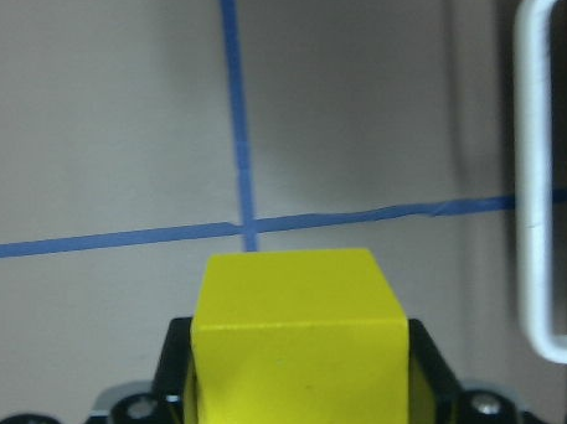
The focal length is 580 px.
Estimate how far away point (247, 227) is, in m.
0.403
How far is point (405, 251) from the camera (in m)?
0.407
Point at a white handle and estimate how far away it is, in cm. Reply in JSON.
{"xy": [537, 191], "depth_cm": 30.0}
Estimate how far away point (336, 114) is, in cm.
38.9
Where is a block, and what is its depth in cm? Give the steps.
Position in the image: (300, 339)
Opposite edges: (192, 344), (407, 344)
Apparent size = 407 - 192 = 215 px
True size ≈ 5.0 cm
Distance = focal length · true size / apparent size = 580 · 5.0 / 215 = 13.5 cm
